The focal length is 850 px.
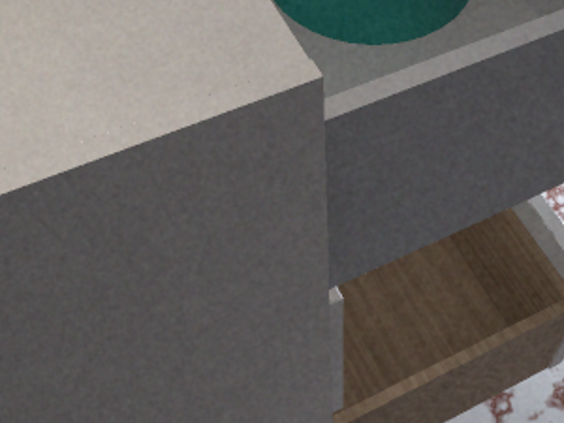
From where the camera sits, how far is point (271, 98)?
0.730 feet

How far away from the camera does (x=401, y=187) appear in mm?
314

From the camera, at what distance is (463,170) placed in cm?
32.4

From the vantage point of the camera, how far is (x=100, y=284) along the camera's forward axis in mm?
256

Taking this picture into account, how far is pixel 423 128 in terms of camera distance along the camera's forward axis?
28.9 centimetres

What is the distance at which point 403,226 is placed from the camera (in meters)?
0.339
